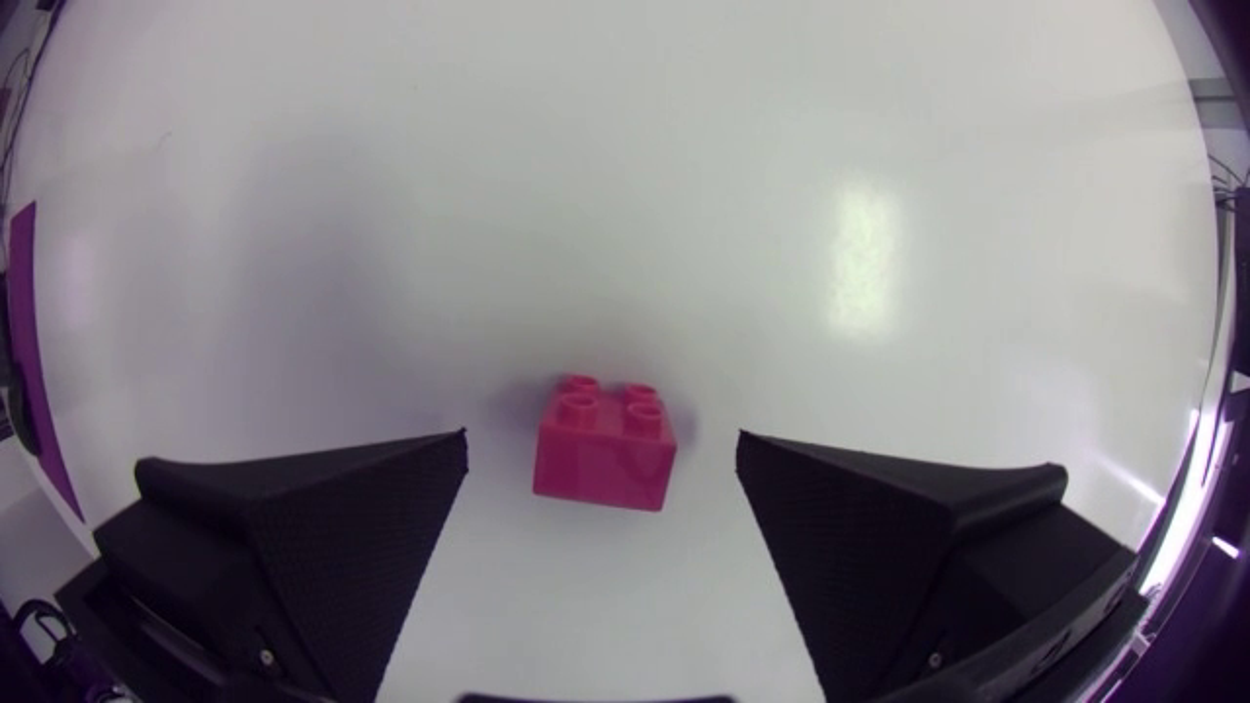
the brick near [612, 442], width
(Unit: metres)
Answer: 0.029 metres.
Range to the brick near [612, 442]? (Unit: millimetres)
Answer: 92 millimetres.
